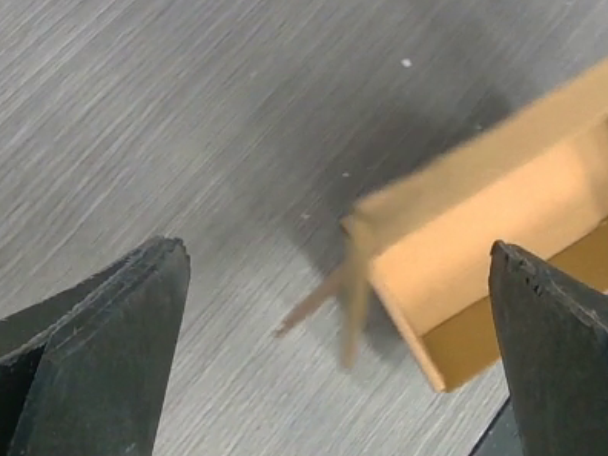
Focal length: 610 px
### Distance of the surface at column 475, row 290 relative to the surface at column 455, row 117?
Estimated: 0.108 metres.

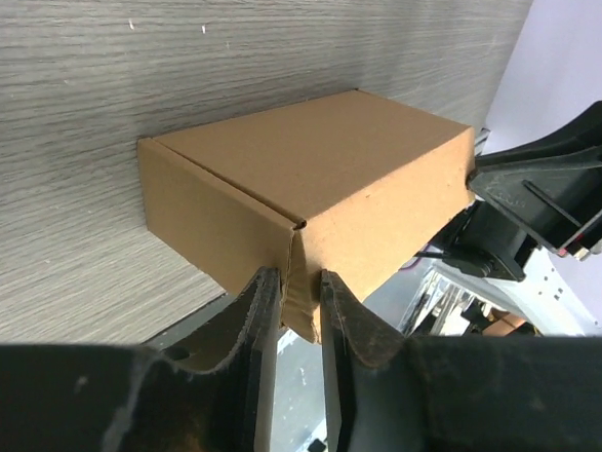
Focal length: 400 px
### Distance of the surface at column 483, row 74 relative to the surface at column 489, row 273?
Estimated: 0.278 metres.

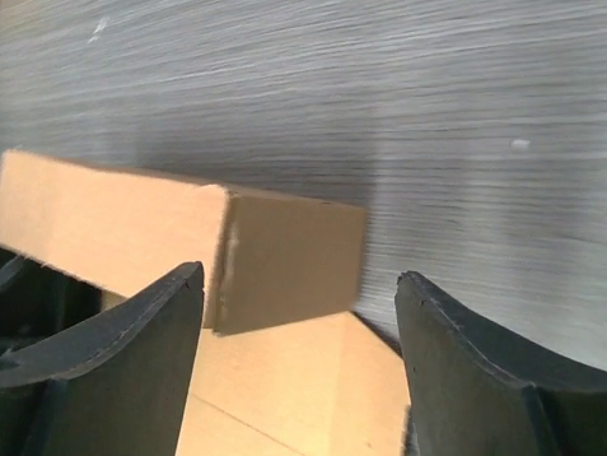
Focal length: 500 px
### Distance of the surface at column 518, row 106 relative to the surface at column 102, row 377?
Estimated: 0.180 metres.

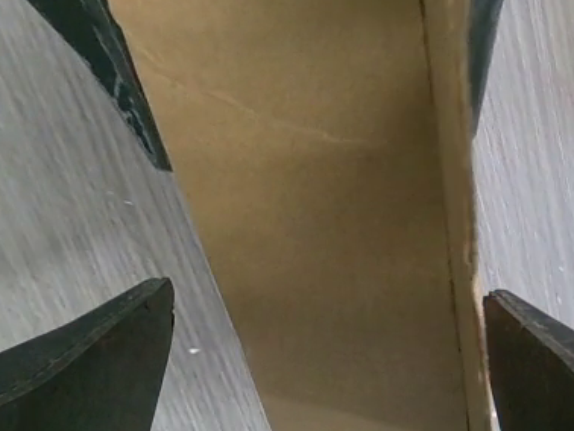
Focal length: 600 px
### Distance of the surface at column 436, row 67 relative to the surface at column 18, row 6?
Estimated: 0.187 metres.

